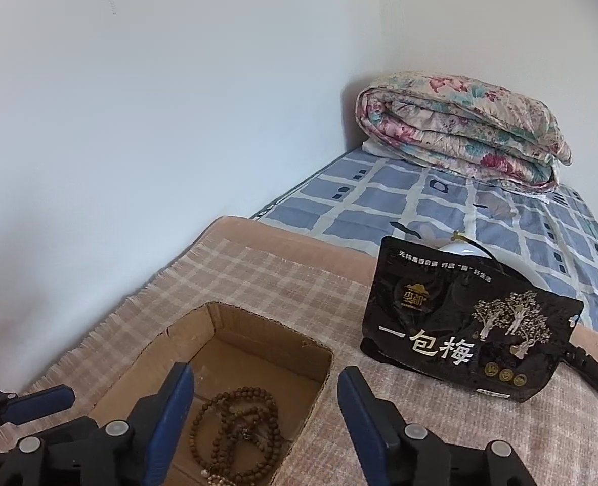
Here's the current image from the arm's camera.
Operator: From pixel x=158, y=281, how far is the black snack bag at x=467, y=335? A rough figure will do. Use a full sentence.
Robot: As the crow flies, pixel x=158, y=281 to the black snack bag at x=467, y=335 is 439 mm.
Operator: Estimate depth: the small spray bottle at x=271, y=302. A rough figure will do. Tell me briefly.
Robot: There isn't a small spray bottle in this view.
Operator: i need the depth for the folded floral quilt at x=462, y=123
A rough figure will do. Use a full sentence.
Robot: The depth of the folded floral quilt at x=462, y=123 is 841 mm.
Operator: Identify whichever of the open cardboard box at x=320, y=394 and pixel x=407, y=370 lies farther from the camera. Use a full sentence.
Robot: Comparing how far the open cardboard box at x=320, y=394 and pixel x=407, y=370 are from the camera, the farther is pixel x=407, y=370.
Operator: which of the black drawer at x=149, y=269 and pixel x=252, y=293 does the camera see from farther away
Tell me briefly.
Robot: The camera can't see the black drawer from here.
